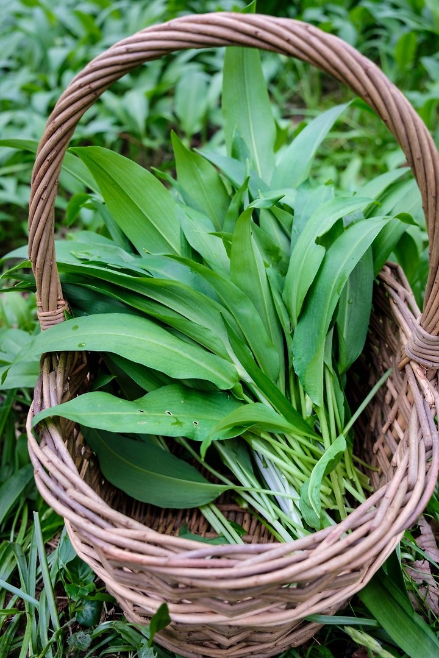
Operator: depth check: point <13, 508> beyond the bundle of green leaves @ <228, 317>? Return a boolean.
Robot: True
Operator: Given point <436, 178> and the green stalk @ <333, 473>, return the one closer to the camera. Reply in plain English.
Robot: Point <436, 178>, by the look of it.
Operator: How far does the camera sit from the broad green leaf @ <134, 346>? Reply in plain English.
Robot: I'd estimate 0.531 metres.
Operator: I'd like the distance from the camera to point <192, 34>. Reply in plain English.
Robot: The camera is 0.489 metres from point <192, 34>.
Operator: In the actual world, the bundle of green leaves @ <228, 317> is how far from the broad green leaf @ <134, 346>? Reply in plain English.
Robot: They're about 0.078 metres apart.
